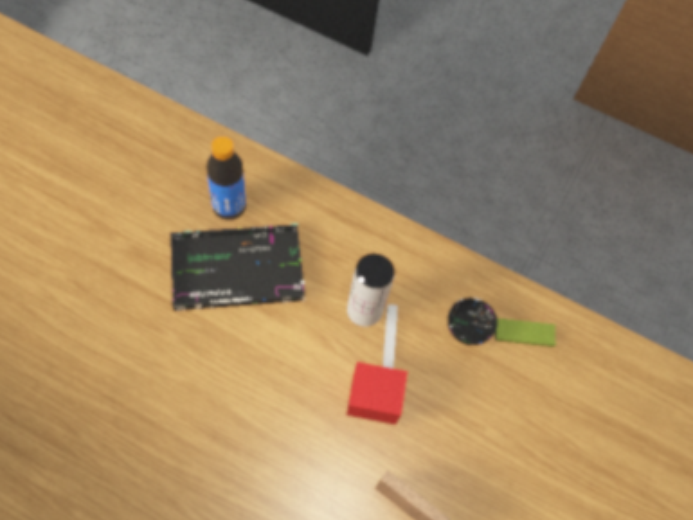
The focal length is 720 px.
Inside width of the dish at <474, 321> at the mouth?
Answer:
0.069 m
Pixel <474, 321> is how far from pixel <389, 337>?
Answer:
0.131 m
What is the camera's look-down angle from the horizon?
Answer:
61 deg
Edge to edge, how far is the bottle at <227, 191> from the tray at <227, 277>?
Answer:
0.025 m
